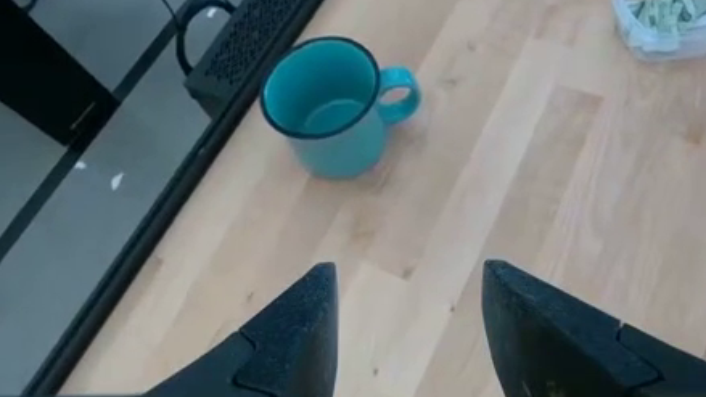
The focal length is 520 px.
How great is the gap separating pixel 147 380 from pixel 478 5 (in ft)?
1.74

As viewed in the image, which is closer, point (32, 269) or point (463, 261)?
point (463, 261)

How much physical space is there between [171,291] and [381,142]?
254mm

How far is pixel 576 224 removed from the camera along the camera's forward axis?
0.47m

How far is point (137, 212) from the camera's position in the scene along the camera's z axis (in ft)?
5.07

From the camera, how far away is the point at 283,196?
1.762 ft

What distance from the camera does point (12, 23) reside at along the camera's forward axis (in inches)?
55.08

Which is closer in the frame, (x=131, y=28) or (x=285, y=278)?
(x=285, y=278)

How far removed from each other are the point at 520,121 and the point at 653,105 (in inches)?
5.06

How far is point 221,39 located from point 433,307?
2.572ft

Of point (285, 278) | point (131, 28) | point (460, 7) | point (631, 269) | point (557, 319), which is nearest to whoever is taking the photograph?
point (557, 319)

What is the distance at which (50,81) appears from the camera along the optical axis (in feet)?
5.13

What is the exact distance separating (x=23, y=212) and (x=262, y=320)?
1859 millimetres

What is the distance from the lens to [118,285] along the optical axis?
51.3 cm

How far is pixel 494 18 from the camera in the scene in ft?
1.93

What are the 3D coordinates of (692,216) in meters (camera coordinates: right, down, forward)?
(0.298, 0.016, 0.451)

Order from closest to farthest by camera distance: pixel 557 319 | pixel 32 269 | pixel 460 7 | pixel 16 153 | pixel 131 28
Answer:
pixel 557 319
pixel 460 7
pixel 32 269
pixel 16 153
pixel 131 28

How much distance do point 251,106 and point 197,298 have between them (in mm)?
222

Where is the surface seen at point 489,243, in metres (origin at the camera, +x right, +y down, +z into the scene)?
(0.125, 0.041, 0.476)

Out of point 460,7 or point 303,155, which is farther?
point 460,7

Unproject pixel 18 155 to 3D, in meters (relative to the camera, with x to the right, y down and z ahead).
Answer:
(-1.122, -0.146, 1.741)

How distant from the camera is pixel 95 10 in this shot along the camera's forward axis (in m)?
1.98

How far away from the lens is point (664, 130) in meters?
0.49
